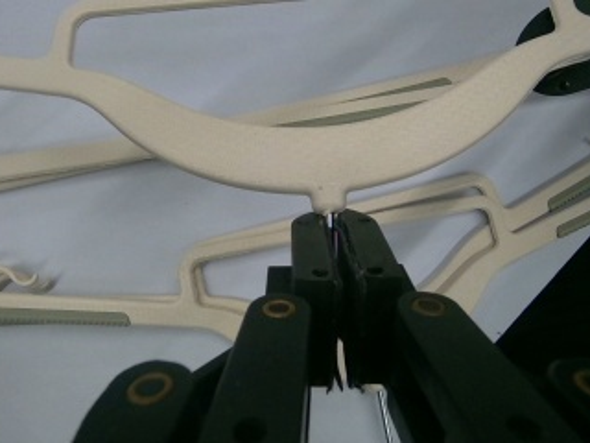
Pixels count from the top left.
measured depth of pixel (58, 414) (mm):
170
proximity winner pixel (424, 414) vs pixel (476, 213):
pixel (424, 414)
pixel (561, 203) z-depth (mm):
197
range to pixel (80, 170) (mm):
186
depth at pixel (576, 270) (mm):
277
